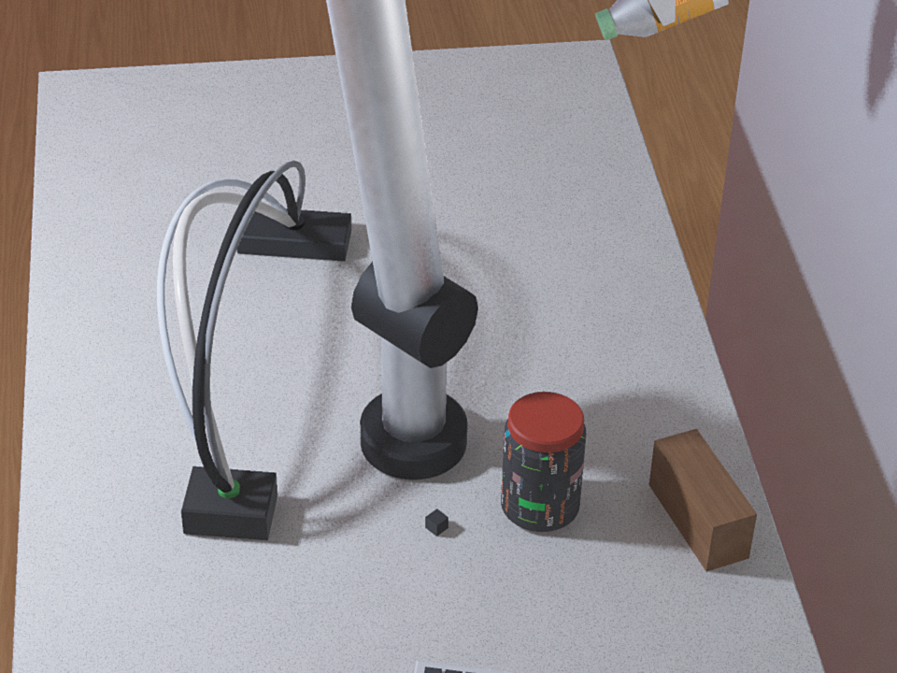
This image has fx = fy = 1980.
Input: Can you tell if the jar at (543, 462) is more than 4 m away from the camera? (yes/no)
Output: no
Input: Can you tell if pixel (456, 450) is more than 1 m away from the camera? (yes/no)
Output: yes
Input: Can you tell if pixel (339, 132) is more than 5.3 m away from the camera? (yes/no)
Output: no
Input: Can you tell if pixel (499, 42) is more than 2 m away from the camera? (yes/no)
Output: yes
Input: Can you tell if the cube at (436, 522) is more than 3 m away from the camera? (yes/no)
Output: no
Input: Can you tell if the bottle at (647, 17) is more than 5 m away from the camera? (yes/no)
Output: no
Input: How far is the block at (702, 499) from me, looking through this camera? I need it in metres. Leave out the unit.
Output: 1.93
